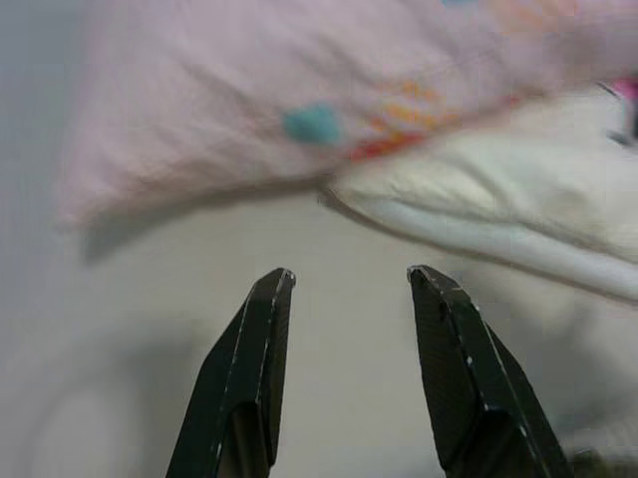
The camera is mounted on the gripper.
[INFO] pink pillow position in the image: (298, 111)
